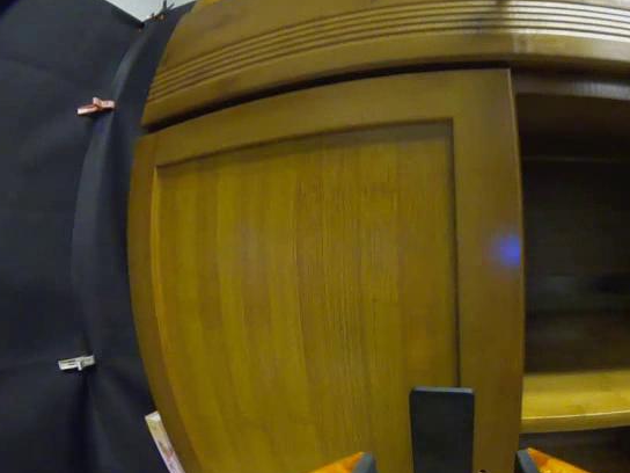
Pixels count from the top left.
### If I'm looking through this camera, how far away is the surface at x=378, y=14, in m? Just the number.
0.205

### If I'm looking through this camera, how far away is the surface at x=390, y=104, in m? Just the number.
0.193

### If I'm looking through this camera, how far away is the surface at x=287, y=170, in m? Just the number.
0.220

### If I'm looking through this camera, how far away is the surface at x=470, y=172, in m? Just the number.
0.173

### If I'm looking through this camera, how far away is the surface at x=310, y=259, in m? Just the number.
0.211

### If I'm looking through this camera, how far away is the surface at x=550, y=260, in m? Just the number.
0.433

